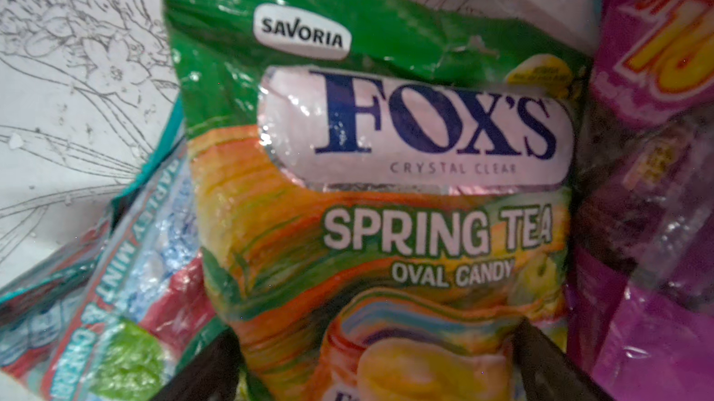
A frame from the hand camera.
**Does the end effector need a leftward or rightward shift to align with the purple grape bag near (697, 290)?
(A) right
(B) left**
(A)

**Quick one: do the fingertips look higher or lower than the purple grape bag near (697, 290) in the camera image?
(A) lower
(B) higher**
(A)

